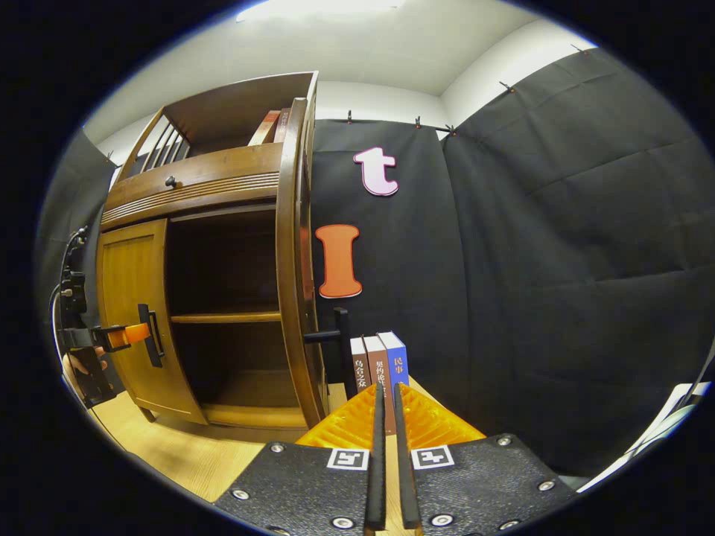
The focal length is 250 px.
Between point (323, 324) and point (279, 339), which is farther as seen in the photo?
point (323, 324)

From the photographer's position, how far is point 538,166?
1.864 ft

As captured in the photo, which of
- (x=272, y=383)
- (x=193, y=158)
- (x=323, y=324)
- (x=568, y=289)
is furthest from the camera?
(x=323, y=324)

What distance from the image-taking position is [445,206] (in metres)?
1.01

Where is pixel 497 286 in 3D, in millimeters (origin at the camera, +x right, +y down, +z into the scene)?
(526, 77, 790)

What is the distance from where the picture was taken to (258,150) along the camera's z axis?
410 mm

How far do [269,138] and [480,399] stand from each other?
4.459 feet

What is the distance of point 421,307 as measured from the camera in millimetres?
943

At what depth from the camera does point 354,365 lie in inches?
17.30

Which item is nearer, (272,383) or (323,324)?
(272,383)

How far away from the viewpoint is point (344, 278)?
3.127ft

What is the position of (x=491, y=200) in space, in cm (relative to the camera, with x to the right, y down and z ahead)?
(53.2, -31.4, 81.8)

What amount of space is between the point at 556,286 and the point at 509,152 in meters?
0.61

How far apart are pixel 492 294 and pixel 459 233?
0.35 meters

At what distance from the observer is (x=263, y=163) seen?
1.328 feet

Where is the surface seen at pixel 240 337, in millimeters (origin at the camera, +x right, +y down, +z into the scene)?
(-414, 270, 729)

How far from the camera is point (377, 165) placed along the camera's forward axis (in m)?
1.02

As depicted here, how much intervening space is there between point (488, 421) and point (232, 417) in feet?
3.13

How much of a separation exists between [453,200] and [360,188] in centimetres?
44.2

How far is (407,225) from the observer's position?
991 mm

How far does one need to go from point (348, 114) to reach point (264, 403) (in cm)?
150.6

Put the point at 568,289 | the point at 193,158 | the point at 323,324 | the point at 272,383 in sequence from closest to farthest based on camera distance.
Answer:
1. the point at 193,158
2. the point at 568,289
3. the point at 272,383
4. the point at 323,324

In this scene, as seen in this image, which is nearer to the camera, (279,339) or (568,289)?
(568,289)
